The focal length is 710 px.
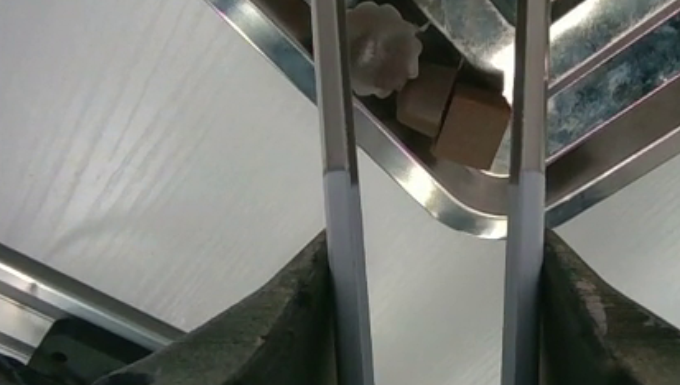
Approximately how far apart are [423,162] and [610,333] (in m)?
0.162

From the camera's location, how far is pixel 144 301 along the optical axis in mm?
316

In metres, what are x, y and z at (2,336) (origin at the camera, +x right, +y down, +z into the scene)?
(-0.144, 0.062, 0.336)

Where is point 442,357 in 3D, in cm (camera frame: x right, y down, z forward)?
(4.6, 7.3, 31.4)

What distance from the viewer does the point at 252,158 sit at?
0.872ft

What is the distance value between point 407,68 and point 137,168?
116 millimetres

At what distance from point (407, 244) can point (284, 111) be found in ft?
0.237

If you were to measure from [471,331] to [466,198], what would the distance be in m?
0.077

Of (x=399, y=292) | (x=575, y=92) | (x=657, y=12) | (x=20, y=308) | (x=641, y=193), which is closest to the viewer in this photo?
(x=657, y=12)

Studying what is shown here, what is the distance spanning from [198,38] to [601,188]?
0.146 m

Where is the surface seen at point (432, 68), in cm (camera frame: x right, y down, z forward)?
(2.9, -3.9, 22.0)

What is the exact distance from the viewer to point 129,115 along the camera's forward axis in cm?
26.2

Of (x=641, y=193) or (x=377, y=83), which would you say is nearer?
(x=377, y=83)

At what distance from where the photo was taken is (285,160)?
0.868ft

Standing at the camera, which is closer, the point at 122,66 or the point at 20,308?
the point at 122,66

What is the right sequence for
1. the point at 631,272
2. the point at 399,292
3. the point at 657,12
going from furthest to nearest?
1. the point at 399,292
2. the point at 631,272
3. the point at 657,12

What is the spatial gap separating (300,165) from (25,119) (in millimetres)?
98

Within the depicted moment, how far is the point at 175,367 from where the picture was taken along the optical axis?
84 mm

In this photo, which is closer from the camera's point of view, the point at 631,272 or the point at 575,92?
the point at 575,92

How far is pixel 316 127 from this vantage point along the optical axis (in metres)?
0.254

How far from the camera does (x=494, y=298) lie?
0.952 ft

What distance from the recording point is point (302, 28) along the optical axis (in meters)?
0.226

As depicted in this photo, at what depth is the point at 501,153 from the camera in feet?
0.807
